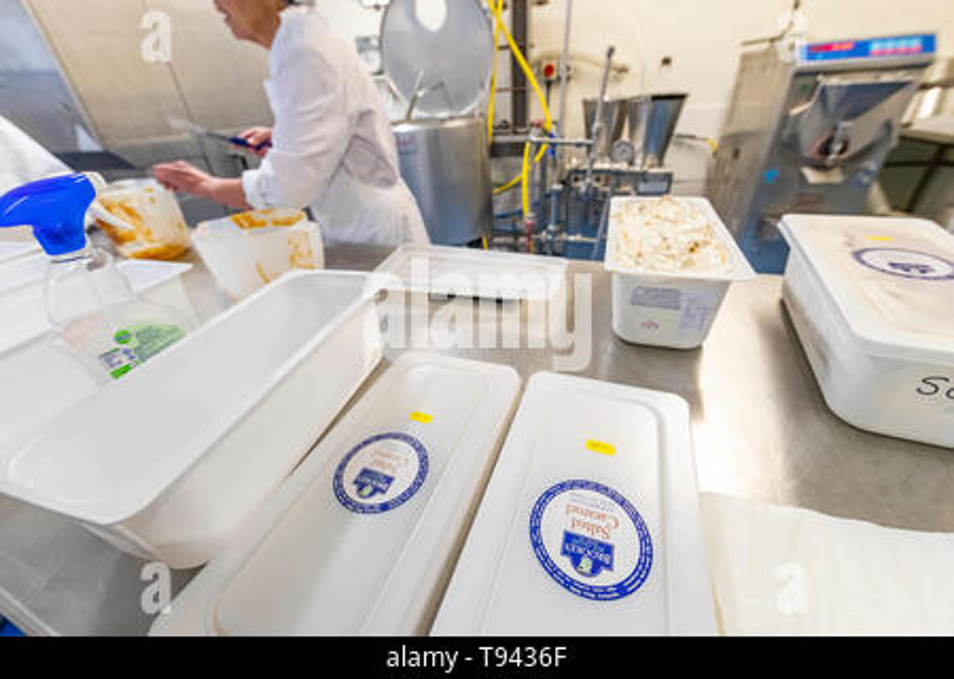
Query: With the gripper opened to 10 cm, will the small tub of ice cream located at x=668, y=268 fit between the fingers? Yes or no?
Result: No.
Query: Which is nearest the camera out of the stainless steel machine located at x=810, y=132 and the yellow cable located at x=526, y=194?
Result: The stainless steel machine.
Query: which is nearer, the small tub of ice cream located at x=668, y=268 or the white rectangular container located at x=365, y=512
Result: The white rectangular container.
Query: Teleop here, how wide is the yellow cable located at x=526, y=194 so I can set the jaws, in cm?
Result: Approx. 2.1 cm.
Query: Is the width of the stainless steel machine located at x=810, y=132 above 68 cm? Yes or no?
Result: No.
